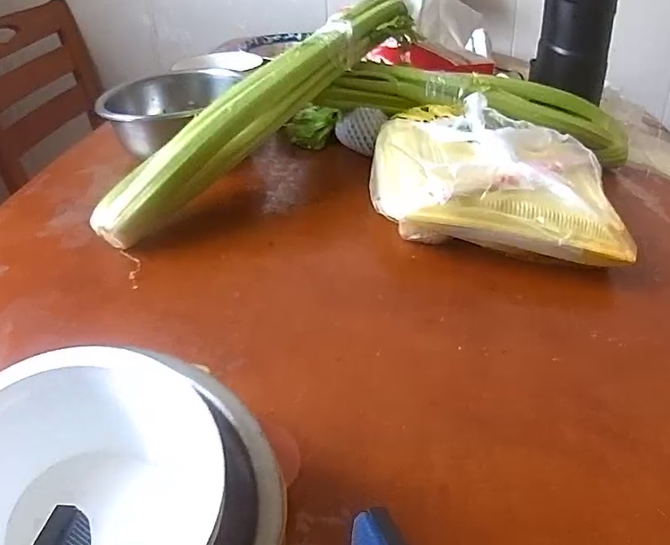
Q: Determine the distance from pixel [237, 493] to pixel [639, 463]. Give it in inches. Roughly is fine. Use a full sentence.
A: distance from pixel [237, 493] to pixel [639, 463] is roughly 9 inches
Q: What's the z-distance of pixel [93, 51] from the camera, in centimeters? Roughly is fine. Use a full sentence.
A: The camera is separated from pixel [93, 51] by 111 centimeters.
